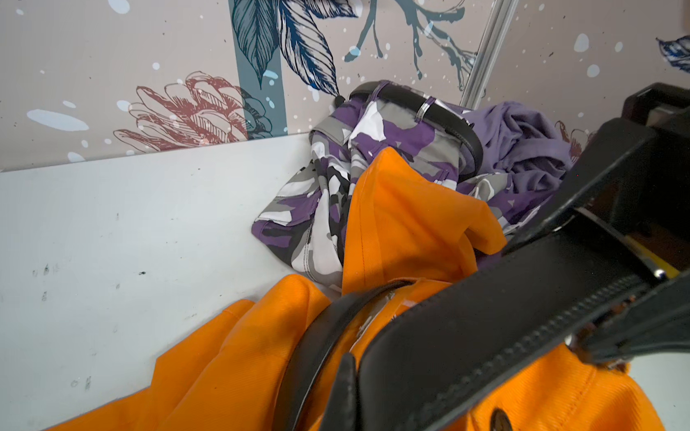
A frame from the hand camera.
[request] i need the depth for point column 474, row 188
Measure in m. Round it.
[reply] About 0.42 meters.
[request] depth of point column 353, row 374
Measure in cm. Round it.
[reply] About 8 centimeters.
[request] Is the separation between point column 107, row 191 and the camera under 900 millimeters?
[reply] Yes.
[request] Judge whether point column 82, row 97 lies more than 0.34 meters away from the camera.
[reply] Yes.
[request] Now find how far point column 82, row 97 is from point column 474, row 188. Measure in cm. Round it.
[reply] About 63 centimeters.
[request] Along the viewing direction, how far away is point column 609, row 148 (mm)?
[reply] About 117 millimeters.
